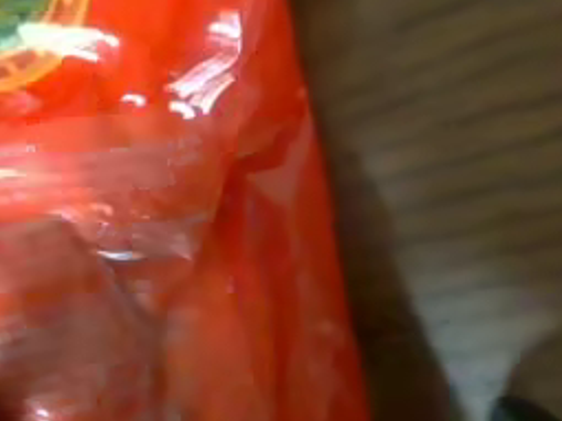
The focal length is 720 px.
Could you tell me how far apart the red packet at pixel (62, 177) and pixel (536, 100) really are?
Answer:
~5.7 centimeters
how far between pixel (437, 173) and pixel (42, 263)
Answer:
I get 5.1 centimeters.
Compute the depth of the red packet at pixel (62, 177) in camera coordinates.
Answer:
Maybe 7.9 centimeters.
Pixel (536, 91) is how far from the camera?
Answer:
About 8.8 centimeters.
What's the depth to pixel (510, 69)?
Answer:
I'd estimate 8.9 centimeters.
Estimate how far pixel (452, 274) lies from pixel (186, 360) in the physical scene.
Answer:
My estimate is 3.7 centimeters.
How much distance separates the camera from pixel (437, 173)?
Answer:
9.5 centimeters or so.
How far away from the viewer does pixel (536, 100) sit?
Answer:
Maybe 8.9 centimeters.
